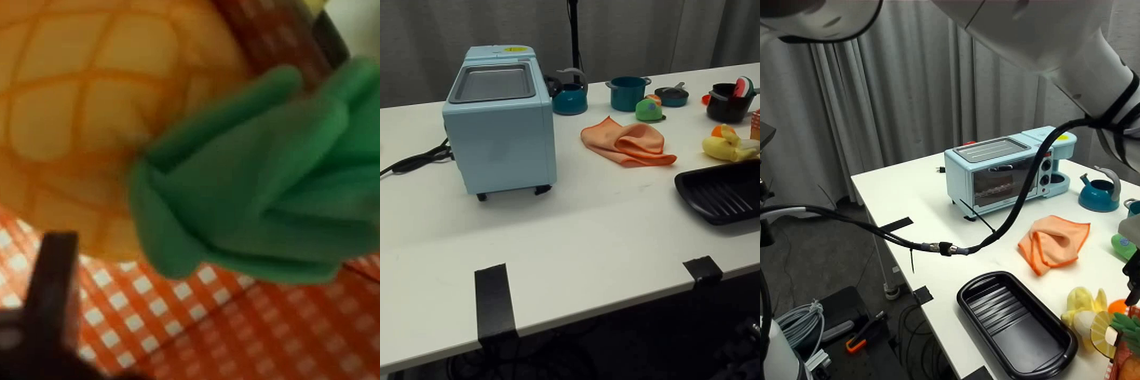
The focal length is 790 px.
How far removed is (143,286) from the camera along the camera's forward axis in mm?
292

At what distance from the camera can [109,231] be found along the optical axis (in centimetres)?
19.5

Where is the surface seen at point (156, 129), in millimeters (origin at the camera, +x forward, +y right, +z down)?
(183, -8, -14)

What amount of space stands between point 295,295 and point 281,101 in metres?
0.118

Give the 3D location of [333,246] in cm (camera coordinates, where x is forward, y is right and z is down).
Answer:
(16.8, 3.0, 1.2)

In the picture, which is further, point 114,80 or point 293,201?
point 114,80

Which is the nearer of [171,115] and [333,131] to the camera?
[333,131]

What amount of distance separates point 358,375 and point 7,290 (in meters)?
0.129

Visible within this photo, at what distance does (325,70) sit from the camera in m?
0.196

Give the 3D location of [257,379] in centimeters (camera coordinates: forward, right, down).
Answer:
(25.3, 2.1, 5.9)

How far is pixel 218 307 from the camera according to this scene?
0.979 ft

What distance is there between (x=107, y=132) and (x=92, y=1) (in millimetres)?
35

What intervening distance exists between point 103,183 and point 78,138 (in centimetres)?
1.2

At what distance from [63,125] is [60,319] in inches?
2.64

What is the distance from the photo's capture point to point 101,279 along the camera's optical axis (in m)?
0.290

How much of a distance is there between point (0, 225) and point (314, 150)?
163mm

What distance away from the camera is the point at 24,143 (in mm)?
186

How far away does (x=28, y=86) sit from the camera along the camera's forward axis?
0.185 meters

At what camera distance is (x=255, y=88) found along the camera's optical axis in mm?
172

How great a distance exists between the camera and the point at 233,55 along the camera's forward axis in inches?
7.90
